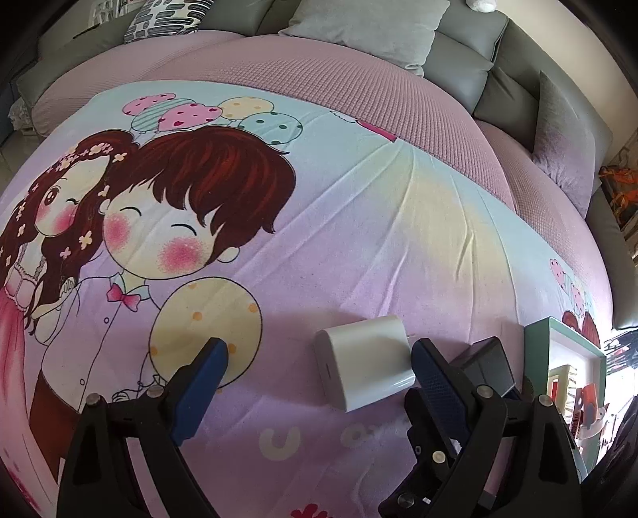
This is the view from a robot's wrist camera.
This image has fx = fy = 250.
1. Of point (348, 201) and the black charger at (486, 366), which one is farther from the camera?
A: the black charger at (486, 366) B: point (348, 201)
B
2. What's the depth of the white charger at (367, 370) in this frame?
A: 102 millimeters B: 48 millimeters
A
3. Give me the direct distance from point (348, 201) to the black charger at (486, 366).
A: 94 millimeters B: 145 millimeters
B
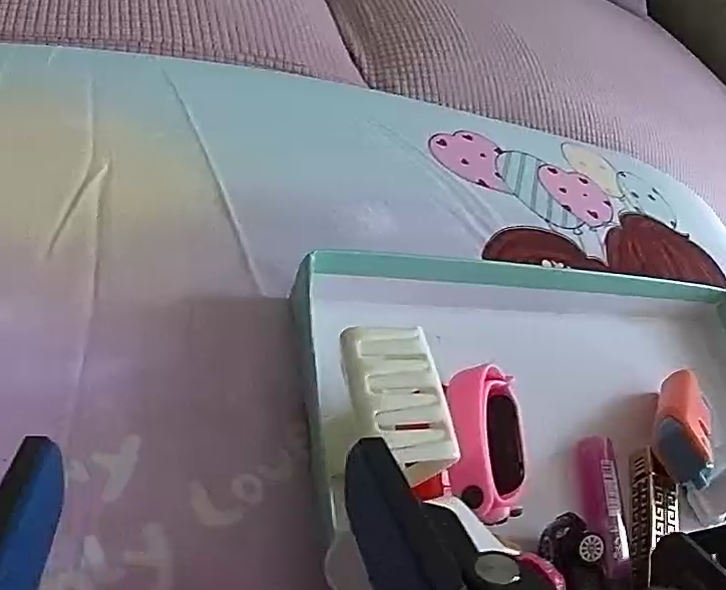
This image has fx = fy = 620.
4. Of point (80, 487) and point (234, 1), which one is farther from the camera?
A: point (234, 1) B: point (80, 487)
A
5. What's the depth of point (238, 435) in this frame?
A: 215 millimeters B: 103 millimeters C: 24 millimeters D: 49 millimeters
A
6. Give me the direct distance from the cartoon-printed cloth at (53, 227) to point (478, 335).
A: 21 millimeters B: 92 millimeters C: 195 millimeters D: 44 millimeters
C
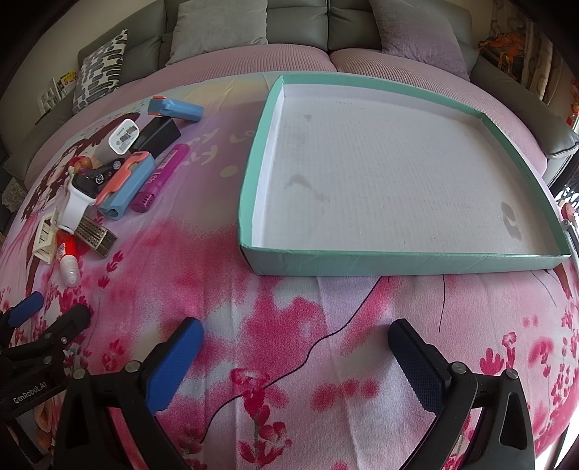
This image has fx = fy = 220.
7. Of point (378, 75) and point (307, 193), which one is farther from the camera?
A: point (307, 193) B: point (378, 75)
B
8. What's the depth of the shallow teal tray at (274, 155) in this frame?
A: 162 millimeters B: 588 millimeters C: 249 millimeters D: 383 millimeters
A
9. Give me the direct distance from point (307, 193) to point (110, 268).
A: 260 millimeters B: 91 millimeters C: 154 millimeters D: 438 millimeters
C
